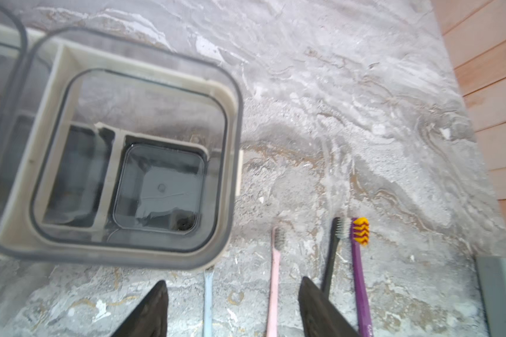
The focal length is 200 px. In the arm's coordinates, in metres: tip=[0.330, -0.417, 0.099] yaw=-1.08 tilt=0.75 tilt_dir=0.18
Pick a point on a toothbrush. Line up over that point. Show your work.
Toothbrush: pixel (278, 239)
Where the gripper would land: (207, 258)
Gap right in the picture ≈ 0.066 m
Gap up in the picture ≈ 0.013 m
Picture right, in the arm's axes = (cos(yaw), sin(yaw)) = (cos(-1.08), sin(-1.08)) = (0.471, -0.882)
Picture up, in the arm's axes = (-sin(yaw), cos(yaw)) = (0.882, 0.471)
Move = gap right × picture right + gap up × picture up = 0.066 × (0.471, -0.882) + 0.013 × (0.882, 0.471) = (0.043, -0.052) m
Target = tip + move = (0.330, -0.417) + (0.043, -0.052) = (0.373, -0.469) m
Length of the move = √(0.043² + (-0.052)²) = 0.067 m
Lined up already (within 0.02 m)? 0.067 ≥ 0.02, so no
